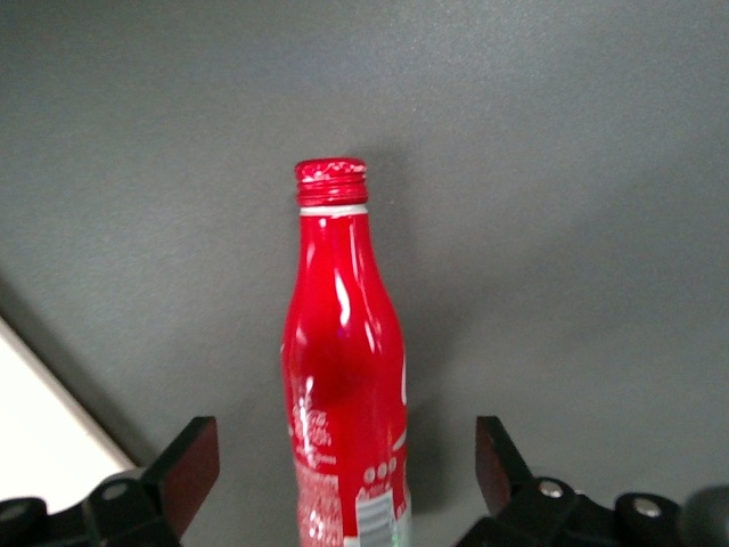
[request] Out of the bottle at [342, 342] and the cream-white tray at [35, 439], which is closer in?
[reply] The bottle.
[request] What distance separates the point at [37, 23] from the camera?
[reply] Roughly 18.9cm.
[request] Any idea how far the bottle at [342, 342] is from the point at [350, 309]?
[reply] Roughly 1.2cm.
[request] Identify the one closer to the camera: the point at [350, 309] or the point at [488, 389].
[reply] The point at [350, 309].
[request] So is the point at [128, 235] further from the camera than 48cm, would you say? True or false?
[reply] False.
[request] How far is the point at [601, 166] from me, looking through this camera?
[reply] Roughly 19.5cm.
